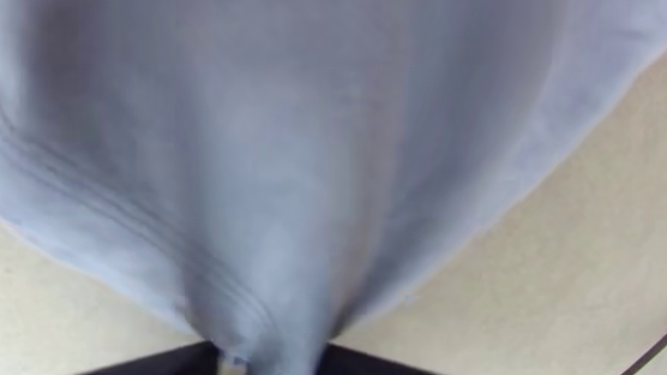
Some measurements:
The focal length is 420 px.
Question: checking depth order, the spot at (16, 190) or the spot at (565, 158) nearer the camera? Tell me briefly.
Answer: Closer: the spot at (16, 190)

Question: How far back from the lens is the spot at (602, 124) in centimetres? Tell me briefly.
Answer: 9.9 cm.

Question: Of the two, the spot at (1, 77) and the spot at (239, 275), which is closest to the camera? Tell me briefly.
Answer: The spot at (1, 77), it seems.

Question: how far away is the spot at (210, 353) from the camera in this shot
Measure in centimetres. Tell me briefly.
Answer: Somewhere near 9.4 cm.

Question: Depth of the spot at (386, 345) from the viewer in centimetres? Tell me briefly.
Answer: I'd say 12.1 cm.

